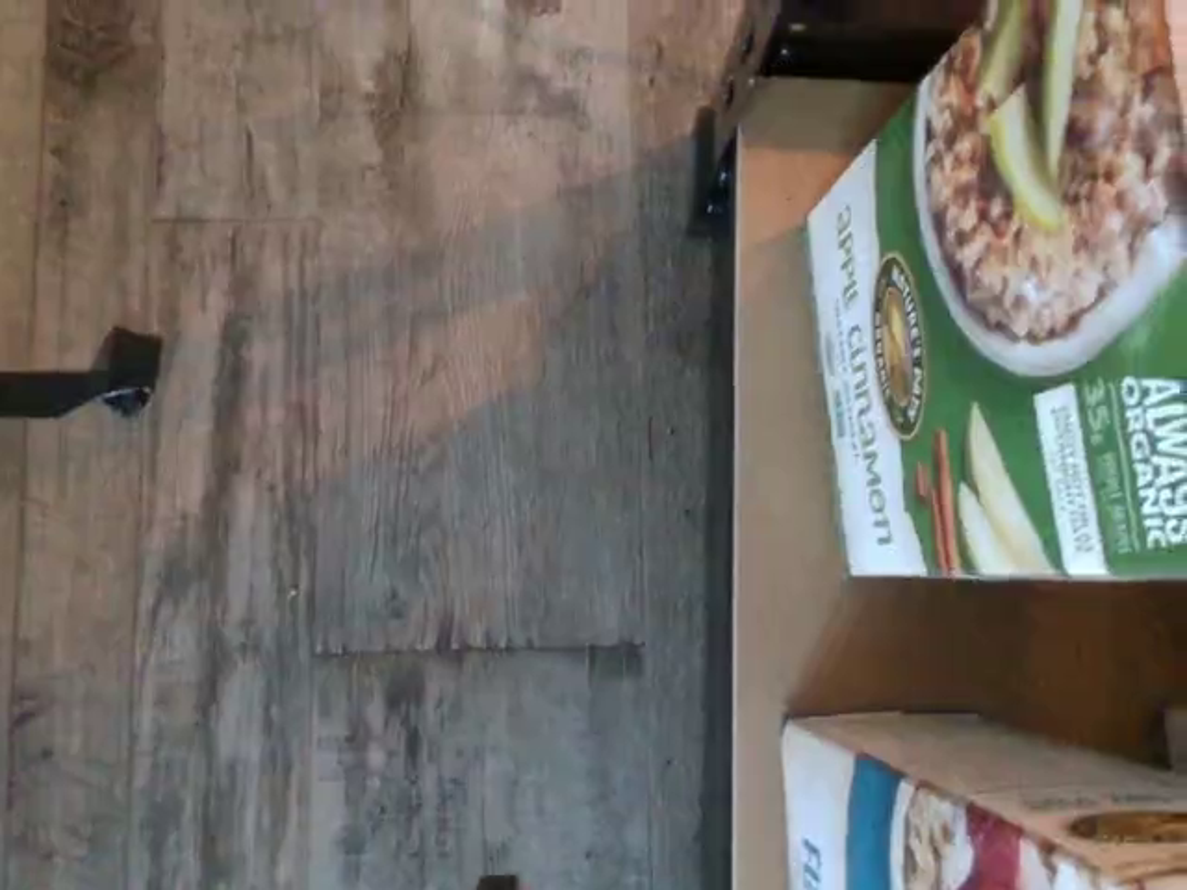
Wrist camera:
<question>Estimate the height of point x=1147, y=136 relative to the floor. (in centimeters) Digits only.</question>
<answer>27.8</answer>
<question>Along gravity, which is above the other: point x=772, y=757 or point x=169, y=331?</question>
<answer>point x=772, y=757</answer>
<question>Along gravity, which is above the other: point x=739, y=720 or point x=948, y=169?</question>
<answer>point x=948, y=169</answer>
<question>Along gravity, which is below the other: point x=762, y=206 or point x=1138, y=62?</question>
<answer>point x=762, y=206</answer>
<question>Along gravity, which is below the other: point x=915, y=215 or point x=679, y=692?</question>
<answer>point x=679, y=692</answer>
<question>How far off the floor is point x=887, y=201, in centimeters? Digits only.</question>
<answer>16.8</answer>
